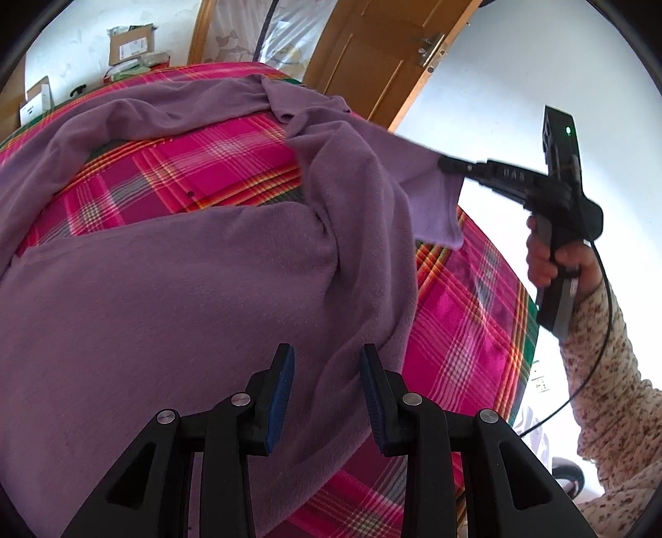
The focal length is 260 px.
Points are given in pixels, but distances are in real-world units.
* **the spot at pixel (251, 258) to the spot at pixel (196, 420) straight line:** 10.3 centimetres
* **farther from camera (the spot at pixel (416, 491) vs the spot at pixel (251, 258)):** The spot at pixel (251, 258)
* **the spot at pixel (164, 195) farther than the spot at pixel (305, 401) by:** 3.5 centimetres
